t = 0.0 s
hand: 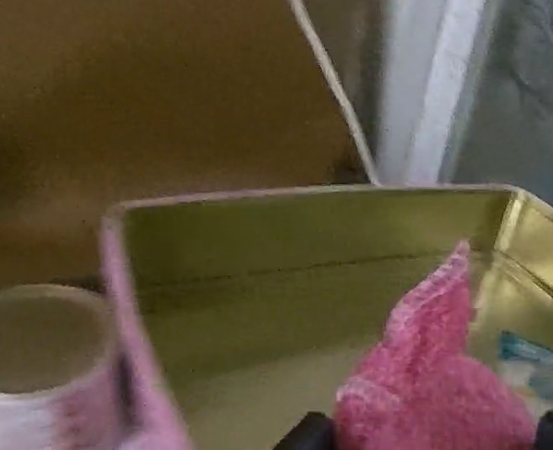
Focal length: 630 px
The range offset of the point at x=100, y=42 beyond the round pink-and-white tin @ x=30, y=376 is 7.4 inches.
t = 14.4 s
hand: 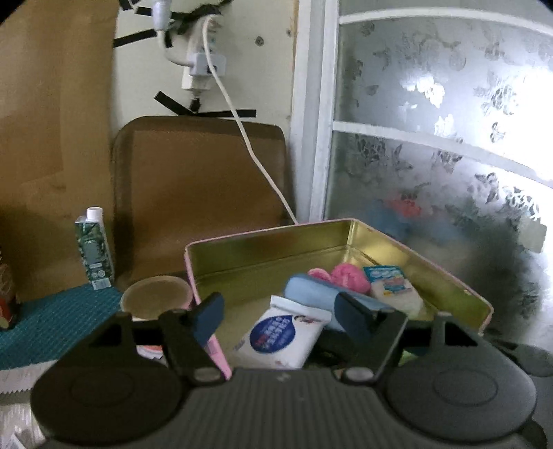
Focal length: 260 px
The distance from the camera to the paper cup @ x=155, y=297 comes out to 10.0 inches.
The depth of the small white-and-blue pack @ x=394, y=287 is 12.6 inches.
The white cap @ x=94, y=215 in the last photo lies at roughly 12.5 inches from the camera.
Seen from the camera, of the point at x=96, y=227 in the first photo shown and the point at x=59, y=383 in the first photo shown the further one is the point at x=96, y=227 in the first photo shown.
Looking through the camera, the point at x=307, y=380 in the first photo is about 13.1 inches away.
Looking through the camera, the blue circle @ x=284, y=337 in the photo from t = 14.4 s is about 9.6 inches away.
